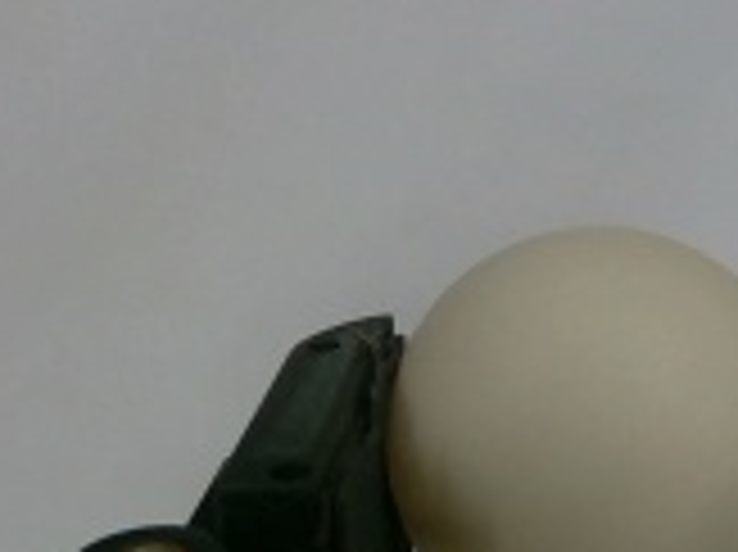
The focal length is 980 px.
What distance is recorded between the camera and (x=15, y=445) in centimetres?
20.8

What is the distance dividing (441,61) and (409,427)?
0.577ft

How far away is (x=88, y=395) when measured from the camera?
0.213m

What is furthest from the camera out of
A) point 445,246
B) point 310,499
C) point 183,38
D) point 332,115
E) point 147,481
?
point 183,38

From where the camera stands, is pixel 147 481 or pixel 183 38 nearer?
pixel 147 481

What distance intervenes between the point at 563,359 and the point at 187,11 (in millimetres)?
219

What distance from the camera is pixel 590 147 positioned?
0.229 metres

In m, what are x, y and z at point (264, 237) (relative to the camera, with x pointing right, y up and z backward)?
(-0.023, 0.008, -0.229)

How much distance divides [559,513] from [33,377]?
163mm

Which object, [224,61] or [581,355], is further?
[224,61]

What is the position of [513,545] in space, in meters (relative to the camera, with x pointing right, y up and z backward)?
(0.013, -0.023, -0.082)

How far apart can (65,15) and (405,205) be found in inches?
4.58

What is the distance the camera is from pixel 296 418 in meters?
0.085

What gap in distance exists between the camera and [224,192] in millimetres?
239

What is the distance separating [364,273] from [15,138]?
3.94 inches

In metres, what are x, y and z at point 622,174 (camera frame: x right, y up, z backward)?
(0.059, 0.023, -0.224)

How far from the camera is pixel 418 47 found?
256mm

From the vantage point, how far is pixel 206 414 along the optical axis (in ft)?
0.674

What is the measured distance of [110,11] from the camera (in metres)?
0.280

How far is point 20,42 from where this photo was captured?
0.912 feet

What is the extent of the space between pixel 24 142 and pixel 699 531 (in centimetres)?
21.7

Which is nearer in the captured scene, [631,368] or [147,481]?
[631,368]

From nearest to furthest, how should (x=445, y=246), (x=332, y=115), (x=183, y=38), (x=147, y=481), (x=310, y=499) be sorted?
1. (x=310, y=499)
2. (x=147, y=481)
3. (x=445, y=246)
4. (x=332, y=115)
5. (x=183, y=38)
